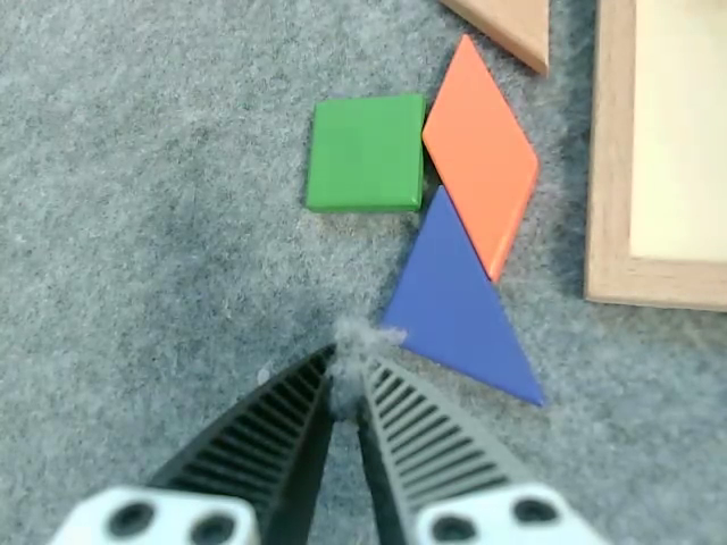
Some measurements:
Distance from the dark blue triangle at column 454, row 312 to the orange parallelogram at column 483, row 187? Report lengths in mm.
Roughly 36 millimetres.
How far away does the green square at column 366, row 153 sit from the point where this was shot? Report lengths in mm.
Its depth is about 156 millimetres.
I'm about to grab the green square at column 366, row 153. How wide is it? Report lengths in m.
It measures about 0.037 metres.
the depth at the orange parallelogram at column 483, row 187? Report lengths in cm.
Roughly 14.2 centimetres.
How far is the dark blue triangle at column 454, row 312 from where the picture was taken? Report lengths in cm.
Roughly 13.8 centimetres from the viewpoint.
